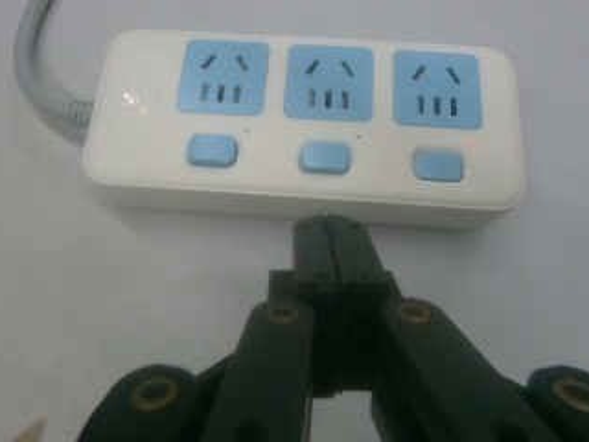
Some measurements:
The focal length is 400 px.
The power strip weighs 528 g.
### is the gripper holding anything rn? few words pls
No, nothing held

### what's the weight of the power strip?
The power strip weighs 528 g.

### Does the gap between the lens and pixel x=444, y=328 exceed 87 mm? True or false?
false

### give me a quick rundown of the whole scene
A white power strip with three blue socket panels and three blue switches lies on a pale surface, with a grey cord leaving its left end. A dark gripper with its jaws closed reaches in from the bottom of the frame, its tip right by the strip's near edge. Nothing is plugged into the sockets.

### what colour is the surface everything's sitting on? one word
White

